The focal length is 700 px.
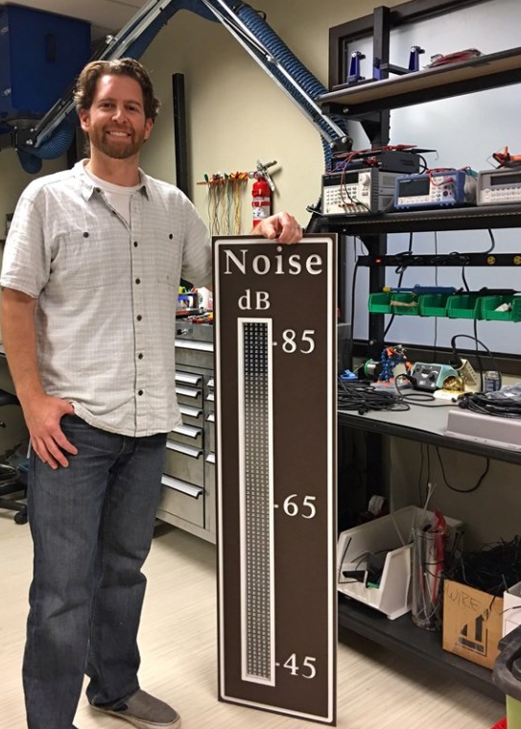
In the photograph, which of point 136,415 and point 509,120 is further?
point 509,120

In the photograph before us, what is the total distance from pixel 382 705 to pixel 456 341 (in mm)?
1323

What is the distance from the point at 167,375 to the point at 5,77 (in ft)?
9.32

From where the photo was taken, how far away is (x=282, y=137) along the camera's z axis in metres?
3.27

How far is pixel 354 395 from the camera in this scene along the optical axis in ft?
7.81

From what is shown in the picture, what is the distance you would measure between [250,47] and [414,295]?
1277 mm

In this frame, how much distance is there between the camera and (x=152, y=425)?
5.86 ft

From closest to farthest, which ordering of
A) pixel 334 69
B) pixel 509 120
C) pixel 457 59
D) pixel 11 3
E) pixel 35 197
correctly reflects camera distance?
pixel 35 197, pixel 457 59, pixel 509 120, pixel 334 69, pixel 11 3

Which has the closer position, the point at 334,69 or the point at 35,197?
the point at 35,197

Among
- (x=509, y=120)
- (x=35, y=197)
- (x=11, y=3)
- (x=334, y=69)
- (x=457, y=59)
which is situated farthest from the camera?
(x=11, y=3)

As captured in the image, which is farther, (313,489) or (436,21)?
(436,21)

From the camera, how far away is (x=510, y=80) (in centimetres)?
225

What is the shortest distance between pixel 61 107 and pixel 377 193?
215 centimetres

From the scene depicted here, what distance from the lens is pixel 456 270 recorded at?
272cm

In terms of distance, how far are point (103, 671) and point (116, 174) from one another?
1374mm

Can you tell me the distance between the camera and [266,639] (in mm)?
1936

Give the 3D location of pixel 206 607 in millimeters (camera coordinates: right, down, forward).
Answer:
(-203, 918, 2672)

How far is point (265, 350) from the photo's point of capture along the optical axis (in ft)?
6.02

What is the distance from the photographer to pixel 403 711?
2053 mm

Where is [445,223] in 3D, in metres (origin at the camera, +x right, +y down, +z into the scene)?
(0.67, -0.51, 2.52)

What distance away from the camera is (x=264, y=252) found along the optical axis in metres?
1.78

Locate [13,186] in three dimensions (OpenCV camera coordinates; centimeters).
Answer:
(-160, -116, 450)

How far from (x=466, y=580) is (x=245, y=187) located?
7.13 feet
